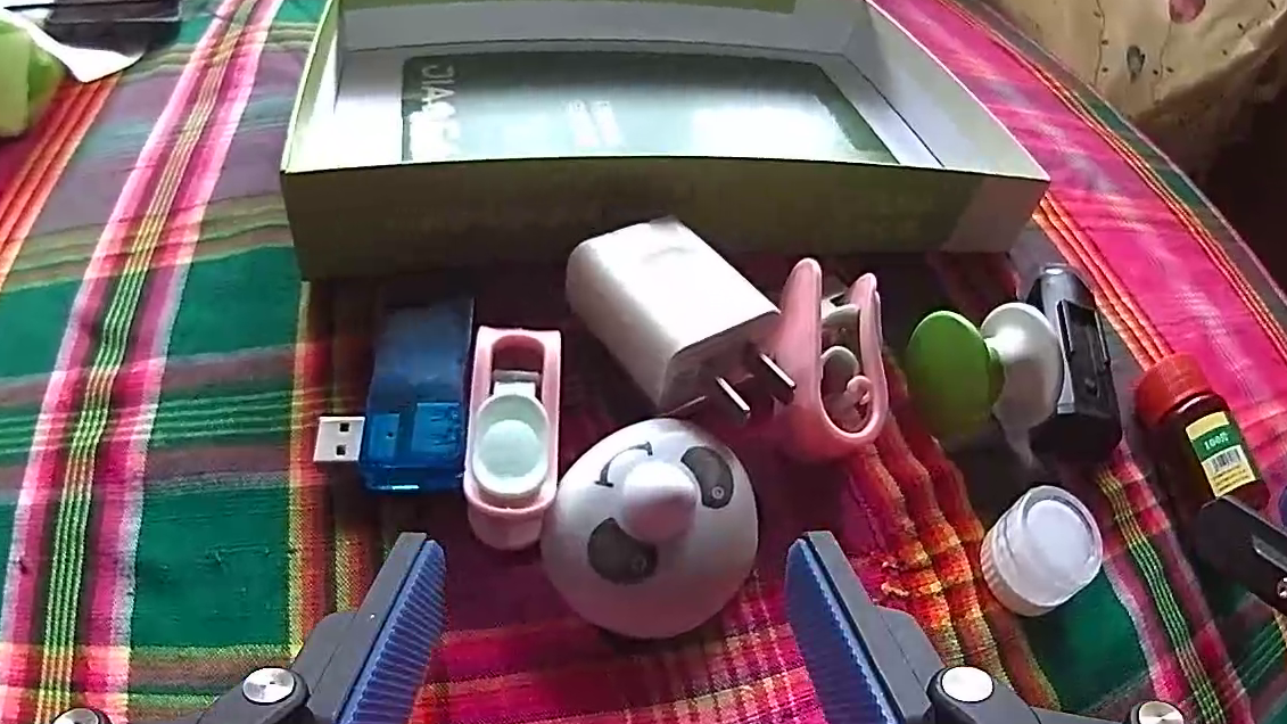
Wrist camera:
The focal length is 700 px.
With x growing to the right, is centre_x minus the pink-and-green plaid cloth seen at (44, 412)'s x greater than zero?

yes

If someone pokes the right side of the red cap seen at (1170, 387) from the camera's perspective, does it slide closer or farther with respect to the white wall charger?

closer

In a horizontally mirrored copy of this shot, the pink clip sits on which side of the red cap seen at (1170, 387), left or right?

right

